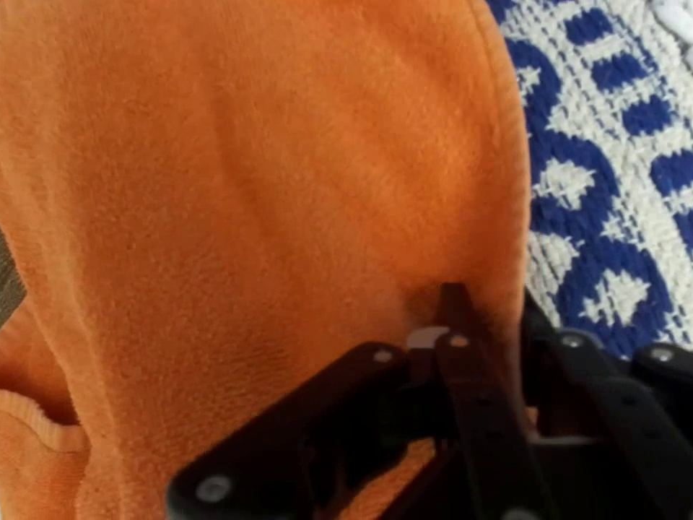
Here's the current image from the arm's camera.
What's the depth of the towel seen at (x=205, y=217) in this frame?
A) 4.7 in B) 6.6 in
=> B
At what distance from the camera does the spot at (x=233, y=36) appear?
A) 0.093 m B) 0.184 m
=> B
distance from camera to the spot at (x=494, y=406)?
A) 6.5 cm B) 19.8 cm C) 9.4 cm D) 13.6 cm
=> C
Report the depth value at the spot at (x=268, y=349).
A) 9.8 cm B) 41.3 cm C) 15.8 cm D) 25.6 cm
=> C
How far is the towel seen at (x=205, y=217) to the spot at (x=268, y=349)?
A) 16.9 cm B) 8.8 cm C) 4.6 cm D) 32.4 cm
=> C
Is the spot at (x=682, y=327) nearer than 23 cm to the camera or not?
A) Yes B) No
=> A
